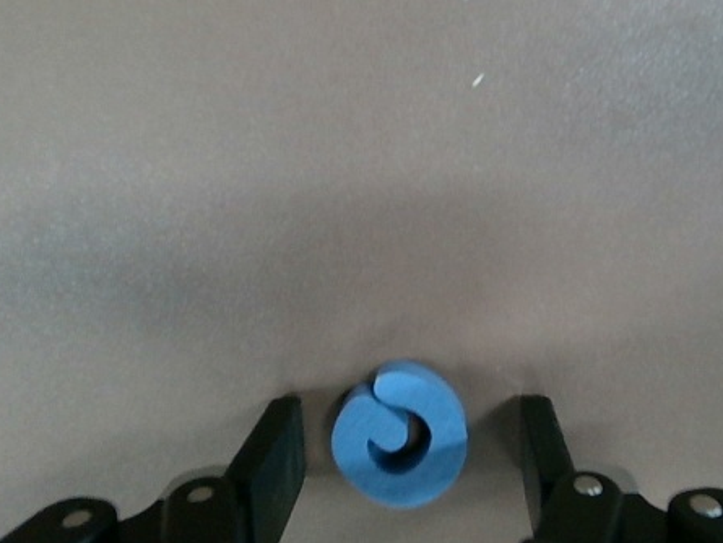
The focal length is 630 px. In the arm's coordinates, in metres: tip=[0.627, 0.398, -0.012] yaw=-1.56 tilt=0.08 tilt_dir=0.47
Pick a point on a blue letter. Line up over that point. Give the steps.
Blue letter: pixel (400, 436)
Going straight down, the gripper lands at: (409, 426)
Gap right in the image ≈ 0.000 m
Gap up in the image ≈ 0.004 m
Image right, in the arm's axes = (cos(yaw), sin(yaw)) = (cos(-1.56), sin(-1.56)) = (0.011, -1.000)
Image up, in the arm's axes = (-sin(yaw), cos(yaw)) = (1.000, 0.011)
Move = gap right × image right + gap up × image up = 0.000 × (0.011, -1.000) + 0.004 × (1.000, 0.011) = (0.004, 0.000) m
Goal = tip + move = (0.627, 0.398) + (0.004, 0.000) = (0.631, 0.398) m
Distance to move = √(0.004² + 0.000²) = 0.004 m
Lined up before the move (within 0.02 m)? 0.004 < 0.02, so yes
